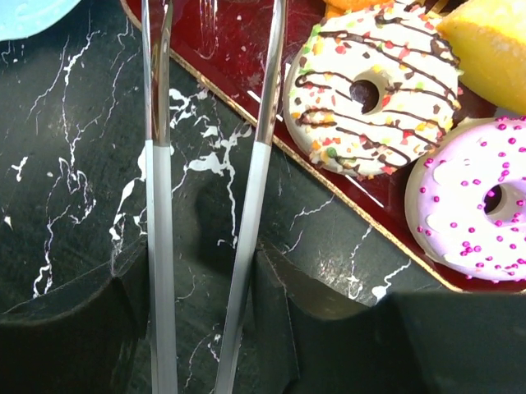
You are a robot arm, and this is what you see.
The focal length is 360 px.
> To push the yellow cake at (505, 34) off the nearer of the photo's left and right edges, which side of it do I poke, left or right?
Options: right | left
left
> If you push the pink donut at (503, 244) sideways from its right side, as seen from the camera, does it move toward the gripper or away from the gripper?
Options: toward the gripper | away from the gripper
toward the gripper
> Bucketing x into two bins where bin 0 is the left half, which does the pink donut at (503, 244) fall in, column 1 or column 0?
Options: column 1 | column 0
column 1
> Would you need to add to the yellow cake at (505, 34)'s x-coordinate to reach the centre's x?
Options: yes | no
no
